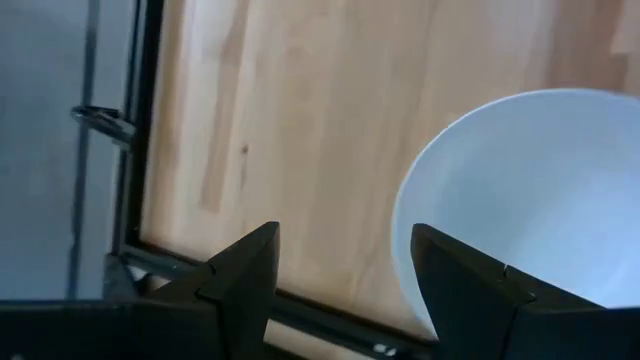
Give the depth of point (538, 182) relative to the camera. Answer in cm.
21.7 centimeters
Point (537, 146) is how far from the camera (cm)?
21.6 centimeters
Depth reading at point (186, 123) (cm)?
30.8 centimeters
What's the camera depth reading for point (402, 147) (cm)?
24.5 centimeters
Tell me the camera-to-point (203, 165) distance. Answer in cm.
30.5 centimeters
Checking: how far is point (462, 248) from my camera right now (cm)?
8.5 centimeters
